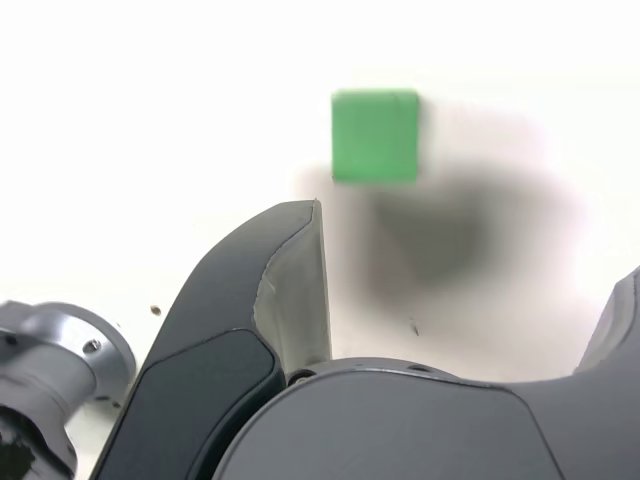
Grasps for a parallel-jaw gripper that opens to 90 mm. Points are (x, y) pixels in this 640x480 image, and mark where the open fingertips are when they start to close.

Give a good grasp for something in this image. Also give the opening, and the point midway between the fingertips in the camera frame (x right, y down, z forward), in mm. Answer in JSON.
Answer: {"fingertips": [[317, 129], [435, 130]], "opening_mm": 62, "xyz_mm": [31, -59, 207]}

